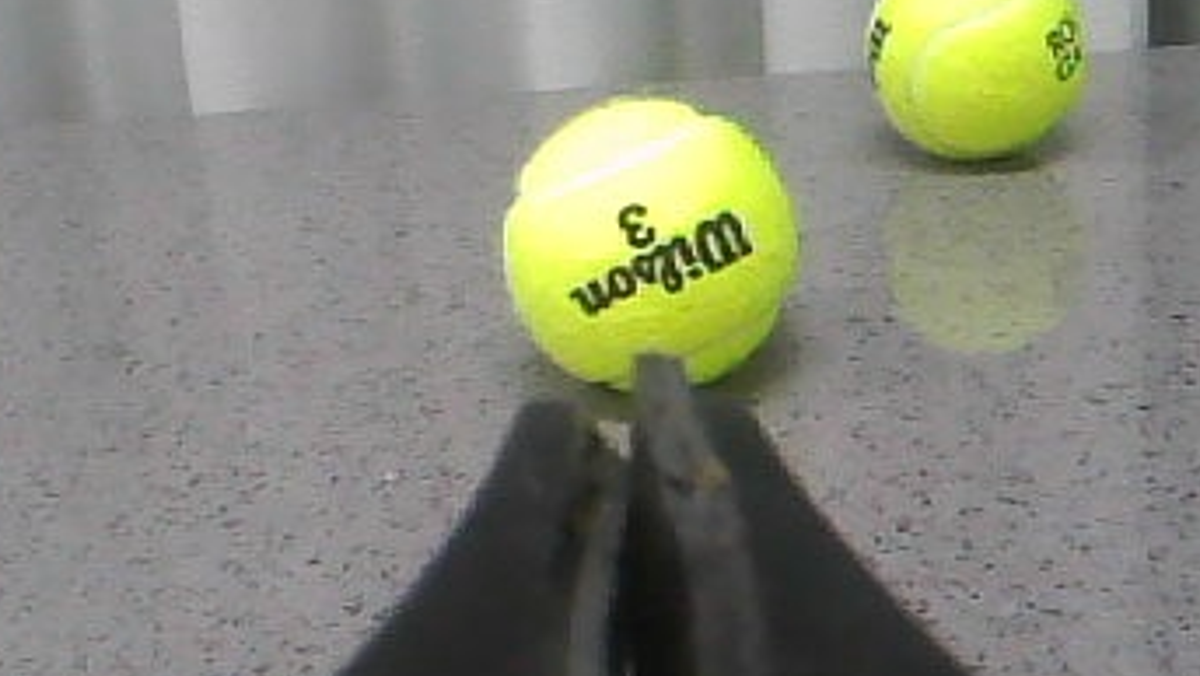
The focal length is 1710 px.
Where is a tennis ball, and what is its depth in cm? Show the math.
Position in the image: (648, 239)
Edge pixels: (502, 241), (799, 241)
Apparent span = 799 - 502 = 297 px
Actual span ≈ 6.8 cm
Distance = focal length * actual span / apparent span = 1710 * 6.8 / 297 = 39.2 cm
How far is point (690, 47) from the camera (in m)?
0.702
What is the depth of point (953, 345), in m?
0.415
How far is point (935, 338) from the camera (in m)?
0.419
